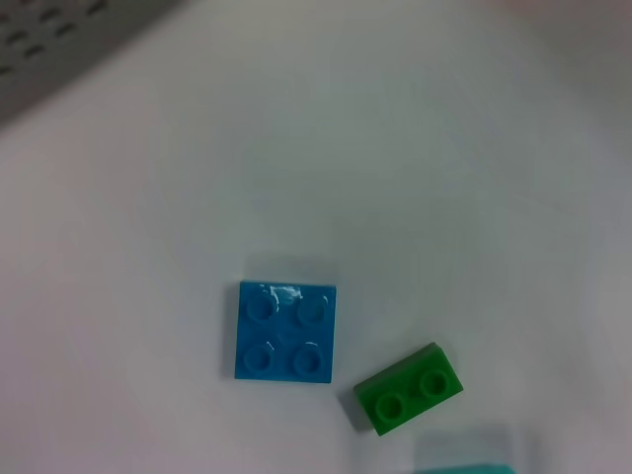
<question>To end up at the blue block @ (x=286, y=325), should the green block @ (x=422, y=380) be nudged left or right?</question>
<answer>left</answer>
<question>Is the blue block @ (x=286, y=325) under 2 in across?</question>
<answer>Yes</answer>
